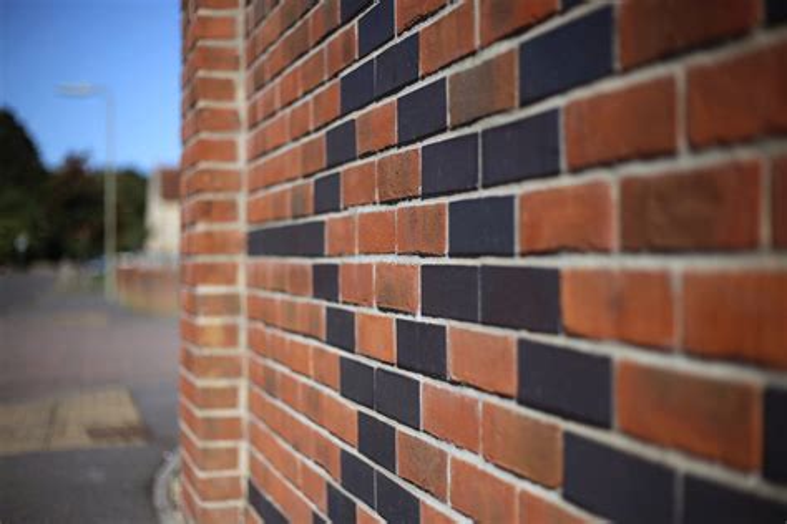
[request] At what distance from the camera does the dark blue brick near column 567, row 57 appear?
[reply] About 4.2 ft.
